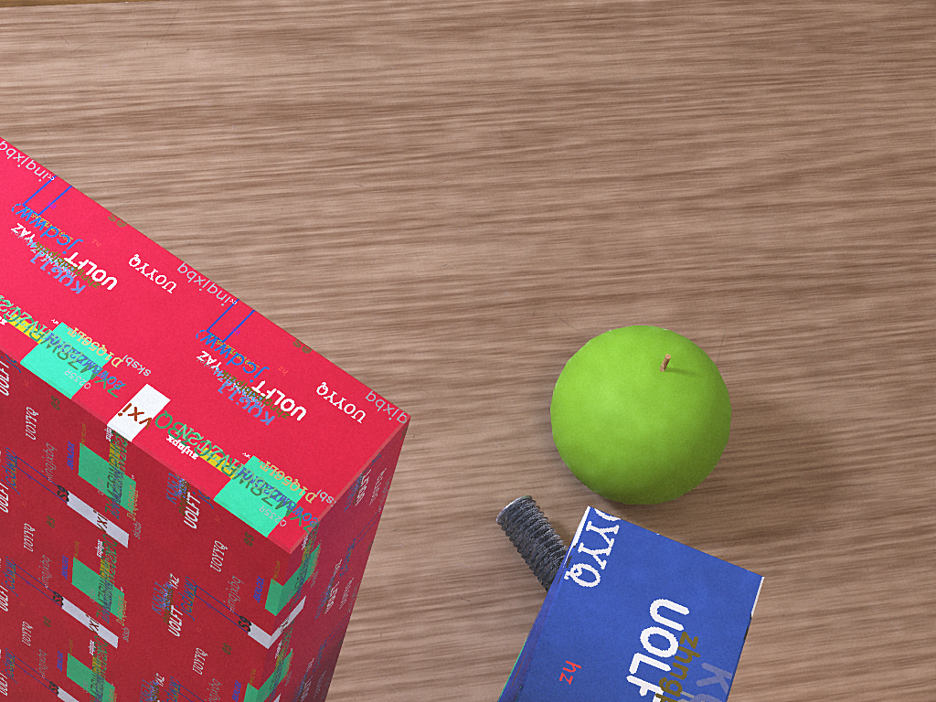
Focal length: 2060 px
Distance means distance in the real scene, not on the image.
How far is it from point column 696, row 428 over to point column 671, row 394? Tell me briefly.
I'd say 19 millimetres.
Report the depth value at point column 886, row 177. Tell me briefly.
I'd estimate 1094 millimetres.
I'm trying to figure out how much farther back point column 671, row 394 is than point column 374, row 437. Any idea? Tell me briefly.
344 millimetres farther.
From the camera, how far is point column 526, row 116? Tell me briefly.
Around 1071 millimetres.
How do point column 45, row 230 and point column 610, row 18 compare, which is closer to the camera? Tell me briefly.
The closer one is point column 45, row 230.
I'd like the distance from the camera to point column 696, row 428. Tell me briefly.
Point column 696, row 428 sits about 898 millimetres away.
